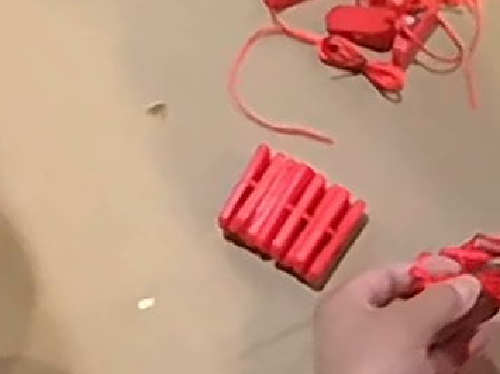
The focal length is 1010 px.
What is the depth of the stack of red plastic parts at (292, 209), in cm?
62.4
